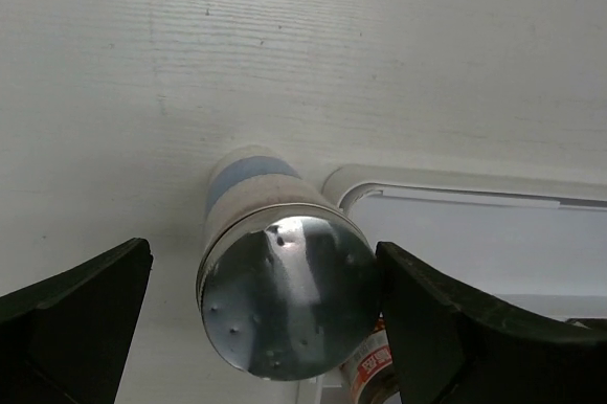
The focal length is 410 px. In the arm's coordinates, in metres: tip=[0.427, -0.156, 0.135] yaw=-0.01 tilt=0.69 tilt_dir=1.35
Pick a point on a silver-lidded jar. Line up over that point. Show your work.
Silver-lidded jar: at (288, 281)
Where the gripper would land: (259, 250)
Gap right in the picture ~ 0.005 m
Gap up in the picture ~ 0.000 m
Picture right, in the arm's axes = (cos(yaw), sin(yaw)) = (cos(-0.01), sin(-0.01)) = (1.000, -0.010)
Picture up, in the arm's axes = (-sin(yaw), cos(yaw)) = (0.010, 1.000)
Move = gap right * picture right + gap up * picture up = 0.005 * (1.000, -0.010) + 0.000 * (0.010, 1.000) = (0.005, 0.000) m
Goal = tip + move = (0.427, -0.156) + (0.005, 0.000) = (0.432, -0.156) m
Distance to move = sqrt(0.005**2 + 0.000**2) = 0.005 m
Lined up already (within 0.02 m)? 0.005 < 0.02, so yes
